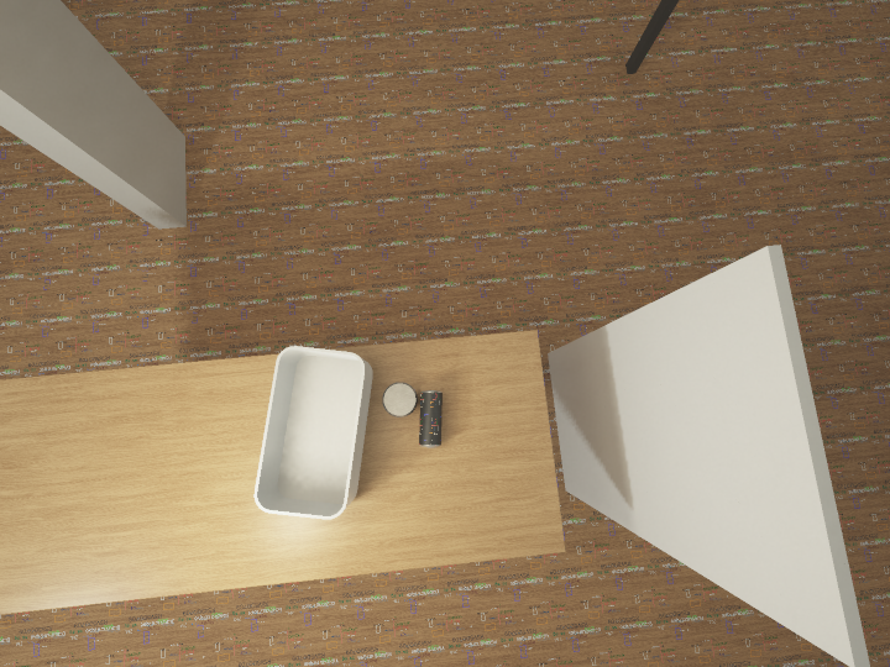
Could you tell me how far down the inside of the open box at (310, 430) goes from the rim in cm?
13 centimeters

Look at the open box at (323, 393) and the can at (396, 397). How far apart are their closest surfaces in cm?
3 centimeters

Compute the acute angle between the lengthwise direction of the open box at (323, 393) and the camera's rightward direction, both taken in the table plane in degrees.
84 degrees

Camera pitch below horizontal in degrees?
81 degrees

